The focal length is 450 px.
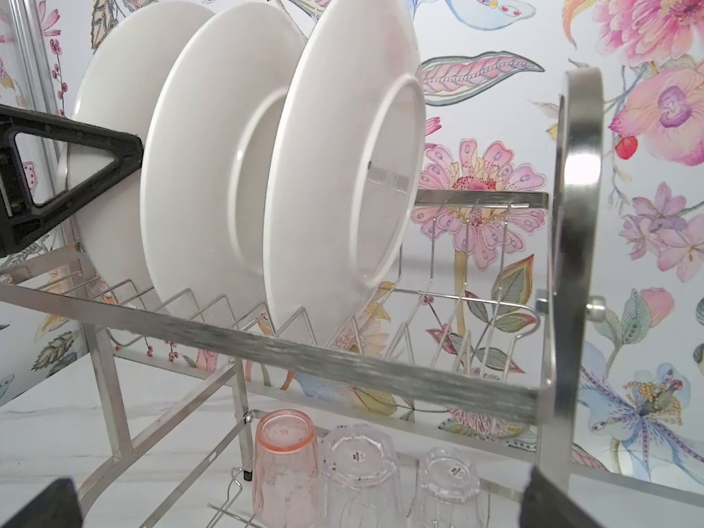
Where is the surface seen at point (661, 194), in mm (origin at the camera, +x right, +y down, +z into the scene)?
(311, -68, 503)

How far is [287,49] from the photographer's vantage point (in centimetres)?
26.1

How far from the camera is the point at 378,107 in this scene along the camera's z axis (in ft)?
0.698

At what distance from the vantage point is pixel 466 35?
0.512m

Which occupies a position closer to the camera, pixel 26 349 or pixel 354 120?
pixel 354 120

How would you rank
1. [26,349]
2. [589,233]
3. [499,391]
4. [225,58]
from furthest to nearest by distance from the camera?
[26,349], [225,58], [589,233], [499,391]

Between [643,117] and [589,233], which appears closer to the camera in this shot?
[589,233]

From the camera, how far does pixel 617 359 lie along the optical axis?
572 mm

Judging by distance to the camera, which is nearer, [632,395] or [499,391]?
[499,391]

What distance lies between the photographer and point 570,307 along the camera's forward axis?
0.188 m

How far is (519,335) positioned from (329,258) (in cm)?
45.6

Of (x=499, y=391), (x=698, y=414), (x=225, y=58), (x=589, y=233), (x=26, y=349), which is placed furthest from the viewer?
(x=26, y=349)

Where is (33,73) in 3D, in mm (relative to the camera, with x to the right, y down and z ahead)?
(-558, -313, 708)

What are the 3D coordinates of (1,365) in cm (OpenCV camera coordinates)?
(-61.6, 16.6, 71.8)

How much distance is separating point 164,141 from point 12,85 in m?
0.732

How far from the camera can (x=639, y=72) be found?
474 mm

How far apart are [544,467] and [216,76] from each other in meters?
0.231

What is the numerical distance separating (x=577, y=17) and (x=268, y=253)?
451 mm

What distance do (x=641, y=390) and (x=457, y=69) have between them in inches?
16.05

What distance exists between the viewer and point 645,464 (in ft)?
1.919

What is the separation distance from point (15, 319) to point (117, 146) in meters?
0.717

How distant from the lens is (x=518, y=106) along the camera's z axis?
20.47 inches

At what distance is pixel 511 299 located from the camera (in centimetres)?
59.4
